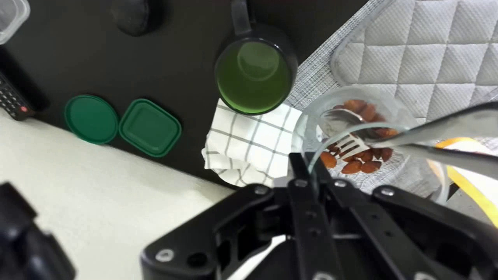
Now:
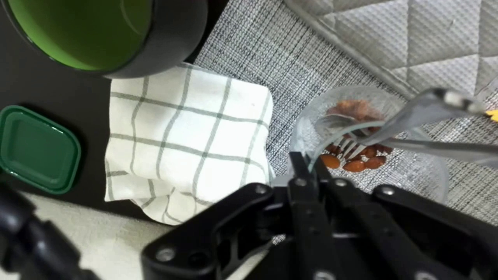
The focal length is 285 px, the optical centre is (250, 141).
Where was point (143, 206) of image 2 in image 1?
[219, 173]
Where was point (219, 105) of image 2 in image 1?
[282, 123]
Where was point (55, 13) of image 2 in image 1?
[226, 76]
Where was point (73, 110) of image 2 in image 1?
[181, 107]
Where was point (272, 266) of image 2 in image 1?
on the gripper
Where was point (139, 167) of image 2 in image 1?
[232, 152]
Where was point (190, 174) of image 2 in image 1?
[266, 162]
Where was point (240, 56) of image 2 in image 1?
[298, 95]
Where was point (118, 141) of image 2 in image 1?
[217, 134]
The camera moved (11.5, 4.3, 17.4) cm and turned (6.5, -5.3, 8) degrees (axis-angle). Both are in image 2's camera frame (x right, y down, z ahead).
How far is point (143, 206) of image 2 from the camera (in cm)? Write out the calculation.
Same point in image 1: (219, 173)
Lens distortion: small
With the camera's turn undone = (219, 173) rotated by (-6.5, 5.3, -8) degrees = (252, 208)
Shift in x = 252 - 143 = 109 px
Pixels from centre = 252 - 250 = 2 px
Depth = (focal length · move right - pixels from centre · move ahead) / shift = (285 · 11.5 - 2 · 17.4) / 109 = (3277.5 - 34.8) / 109 = 3242.7 / 109 = 29.7 cm
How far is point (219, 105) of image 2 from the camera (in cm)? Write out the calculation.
Same point in image 1: (282, 123)
Lens distortion: small
With the camera's turn undone = (282, 123) rotated by (-6.5, 5.3, -8) degrees = (308, 149)
Shift in x = 308 - 219 = 89 px
Pixels from centre = 308 - 250 = 58 px
Depth = (focal length · move right - pixels from centre · move ahead) / shift = (285 · 11.5 - 58 · 17.4) / 89 = (3277.5 - 1009.2) / 89 = 2268.3 / 89 = 25.5 cm
